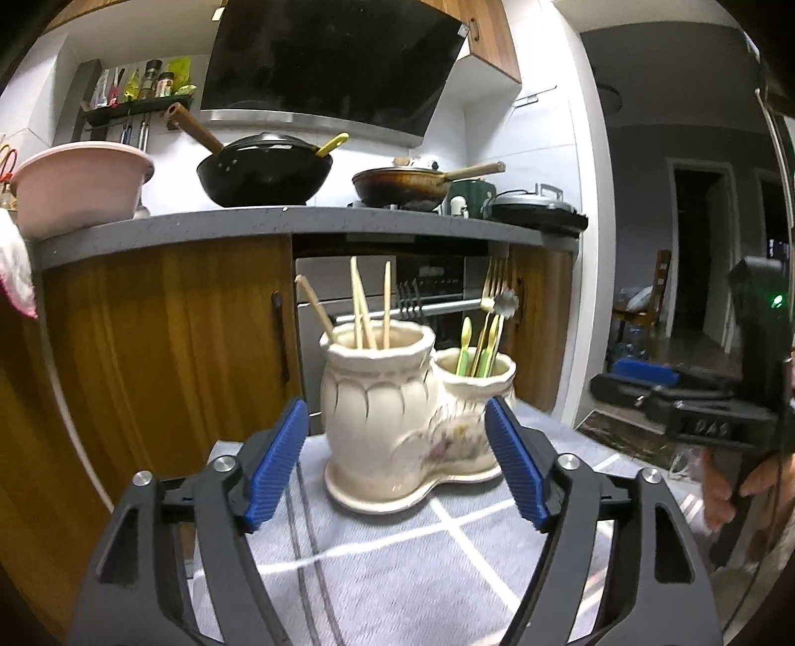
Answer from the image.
If a curtain were drawn across the photo starting from the left edge, would the black wok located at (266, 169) be hidden before the centre is? Format: JSON
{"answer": "yes"}
Which way should the black wok slide to get farther from the centre of the photo, right or left? Format: JSON
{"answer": "left"}
